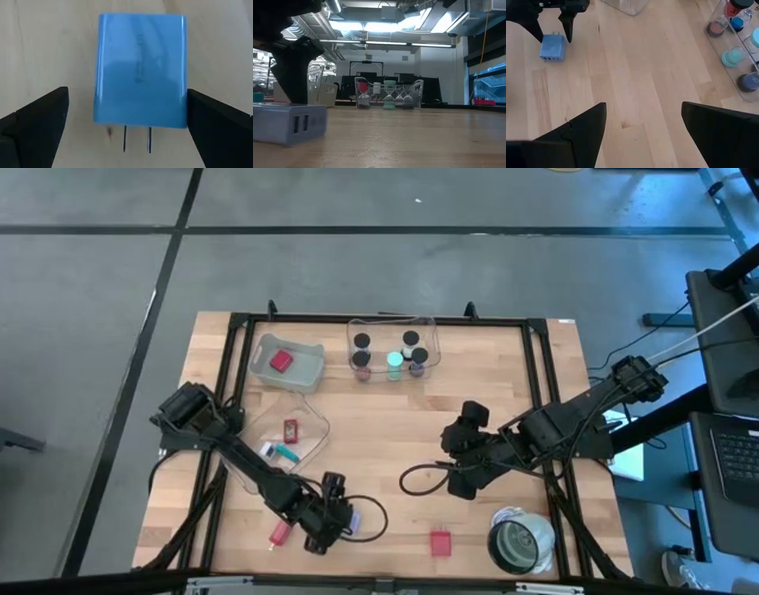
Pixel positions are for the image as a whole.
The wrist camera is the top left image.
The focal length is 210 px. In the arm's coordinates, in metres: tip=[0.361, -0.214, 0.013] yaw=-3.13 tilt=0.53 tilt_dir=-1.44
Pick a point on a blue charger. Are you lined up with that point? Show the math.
Blue charger: at (141, 71)
Where the gripper would land: (124, 96)
Offset right in the picture ≈ 0.008 m
Offset up in the picture ≈ 0.011 m
Picture right, in the arm's axes = (cos(yaw), sin(yaw)) = (cos(-3.13), sin(-3.13)) = (-1.000, -0.012)
Picture up, in the arm's axes = (-sin(yaw), cos(yaw)) = (0.012, -1.000)
Move = offset right × picture right + offset up × picture up = 0.008 × (-1.000, -0.012) + 0.011 × (0.012, -1.000) = (-0.008, -0.011) m
Target = tip + move = (0.361, -0.214) + (-0.008, -0.011) = (0.353, -0.225) m
Distance to move = √((-0.008)² + (-0.011)²) = 0.014 m
Lined up (within 0.02 m)? 0.014 < 0.02, so yes
